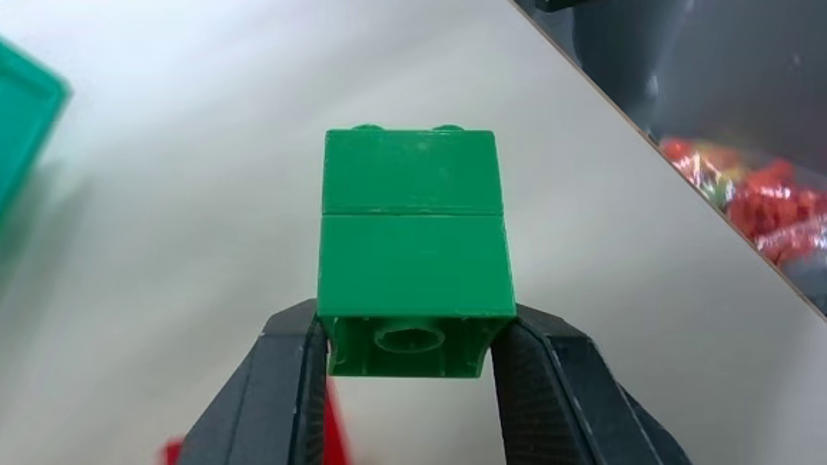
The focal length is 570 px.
The estimated length of the green block is 4 centimeters.
The physical width of the green block comes out to 3 centimeters.
Along the camera's viewing axis, the green block is 9 centimeters out.
